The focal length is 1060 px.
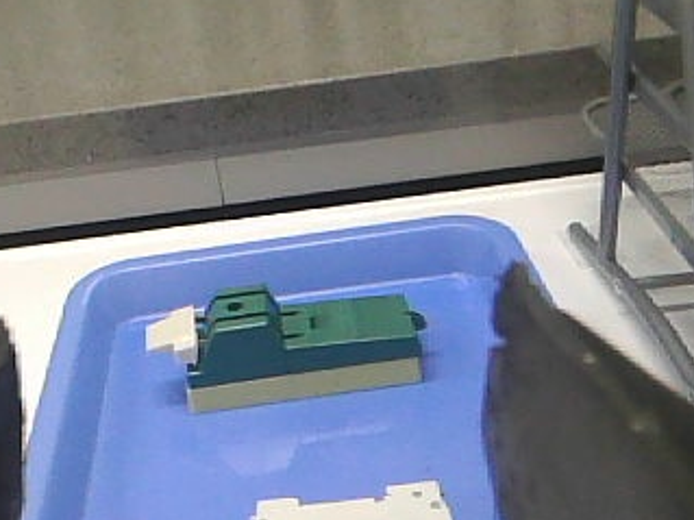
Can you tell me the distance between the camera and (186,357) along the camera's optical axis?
538mm

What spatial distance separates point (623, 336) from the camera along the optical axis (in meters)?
0.59

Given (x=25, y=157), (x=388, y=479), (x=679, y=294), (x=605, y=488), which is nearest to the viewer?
(x=605, y=488)

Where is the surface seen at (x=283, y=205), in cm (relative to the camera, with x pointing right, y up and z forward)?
(-4.4, 3.8, 75.4)

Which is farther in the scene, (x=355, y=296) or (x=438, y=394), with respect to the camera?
(x=355, y=296)

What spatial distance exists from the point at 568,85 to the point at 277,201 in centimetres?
21.4

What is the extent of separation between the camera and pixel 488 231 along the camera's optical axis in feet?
2.07

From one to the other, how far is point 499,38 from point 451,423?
32.0 centimetres

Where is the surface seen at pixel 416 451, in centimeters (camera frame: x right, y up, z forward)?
(3.1, -8.8, 51.5)

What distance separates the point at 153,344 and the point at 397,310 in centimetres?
12.7

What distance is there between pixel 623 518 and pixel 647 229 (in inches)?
23.26

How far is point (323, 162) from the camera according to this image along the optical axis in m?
0.74

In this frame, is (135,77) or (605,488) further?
(135,77)

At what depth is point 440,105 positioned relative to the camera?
0.72 meters

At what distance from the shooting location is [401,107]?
2.365ft

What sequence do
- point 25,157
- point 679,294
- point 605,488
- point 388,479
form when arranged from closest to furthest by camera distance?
point 605,488, point 388,479, point 679,294, point 25,157

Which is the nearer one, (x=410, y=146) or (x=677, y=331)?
(x=677, y=331)

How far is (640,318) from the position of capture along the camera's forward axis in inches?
23.50

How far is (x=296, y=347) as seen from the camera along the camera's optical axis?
1.777 ft

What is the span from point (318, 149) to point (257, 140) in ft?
0.14

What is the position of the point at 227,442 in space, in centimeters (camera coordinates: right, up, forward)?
(-5.9, -8.8, 53.1)

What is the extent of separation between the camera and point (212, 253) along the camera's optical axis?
25.18 inches

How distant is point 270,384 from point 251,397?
0.01 metres
